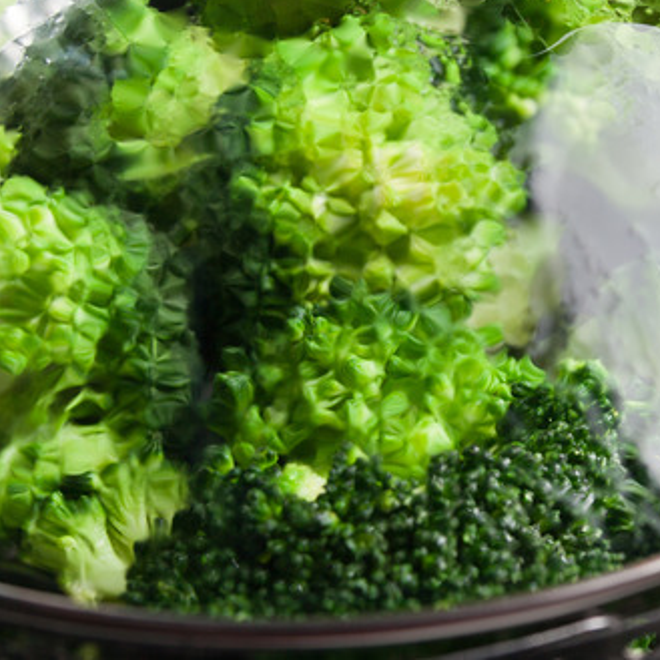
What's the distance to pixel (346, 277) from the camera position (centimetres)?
About 22.2 centimetres from the camera.
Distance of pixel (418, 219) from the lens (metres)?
About 0.222 metres from the camera.
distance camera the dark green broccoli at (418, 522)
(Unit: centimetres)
Around 20.8 centimetres.
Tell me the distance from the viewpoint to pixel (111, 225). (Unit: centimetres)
Pixel (111, 225) sits about 22.0 centimetres away.
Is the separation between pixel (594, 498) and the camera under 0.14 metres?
No.
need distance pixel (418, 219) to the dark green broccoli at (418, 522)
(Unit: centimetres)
They're about 4.0 centimetres apart.
